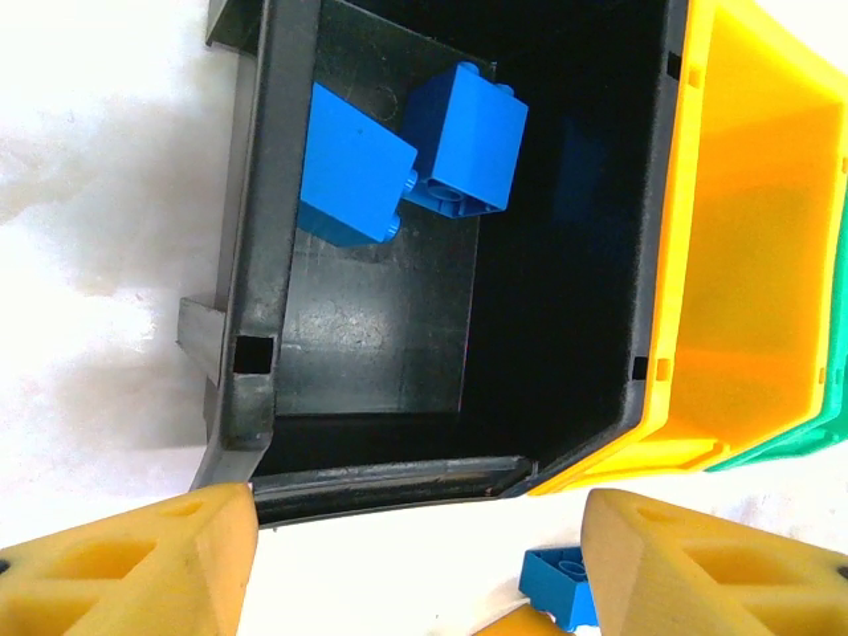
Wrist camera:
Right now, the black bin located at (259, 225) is six centimetres from the gripper tips.
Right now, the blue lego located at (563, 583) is seventeen centimetres from the gripper tips.
